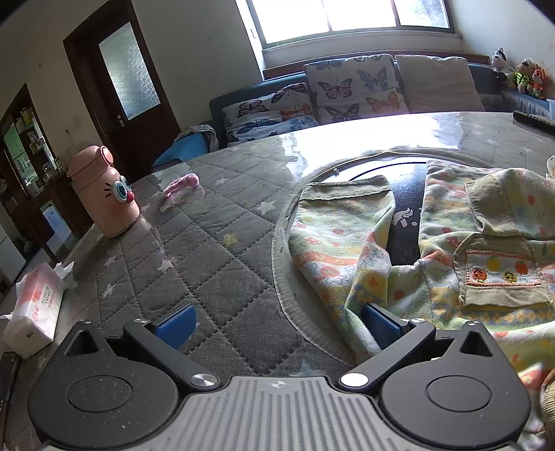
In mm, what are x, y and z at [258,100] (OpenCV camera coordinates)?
(-144, -960, 1527)

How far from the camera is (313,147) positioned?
40.3 cm

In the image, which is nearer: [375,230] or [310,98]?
[375,230]

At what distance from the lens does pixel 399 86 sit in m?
1.33

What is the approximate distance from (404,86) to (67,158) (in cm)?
321.3

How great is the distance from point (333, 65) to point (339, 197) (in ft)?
5.13

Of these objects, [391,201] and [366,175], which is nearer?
[391,201]

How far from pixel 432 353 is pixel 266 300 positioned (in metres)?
0.13

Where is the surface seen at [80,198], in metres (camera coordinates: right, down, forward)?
(-0.319, -0.072, 0.317)

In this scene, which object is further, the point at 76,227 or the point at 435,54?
the point at 76,227

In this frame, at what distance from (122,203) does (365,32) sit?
8.444 ft

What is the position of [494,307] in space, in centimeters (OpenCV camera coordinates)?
(14.3, 4.2, 12.2)

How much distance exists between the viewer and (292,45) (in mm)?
1860

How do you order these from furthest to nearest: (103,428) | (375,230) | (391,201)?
(391,201), (375,230), (103,428)

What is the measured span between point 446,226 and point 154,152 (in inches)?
101.04

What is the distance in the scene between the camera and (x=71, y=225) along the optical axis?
6.926 feet

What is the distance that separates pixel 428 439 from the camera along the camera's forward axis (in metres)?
0.03

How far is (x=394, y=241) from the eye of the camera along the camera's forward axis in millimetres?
205

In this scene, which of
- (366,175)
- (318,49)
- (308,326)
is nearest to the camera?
(308,326)

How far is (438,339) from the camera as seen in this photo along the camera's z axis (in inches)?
3.16

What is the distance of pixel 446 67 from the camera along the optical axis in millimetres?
1162

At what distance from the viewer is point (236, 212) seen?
0.30 m

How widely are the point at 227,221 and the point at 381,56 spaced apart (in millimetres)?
1697
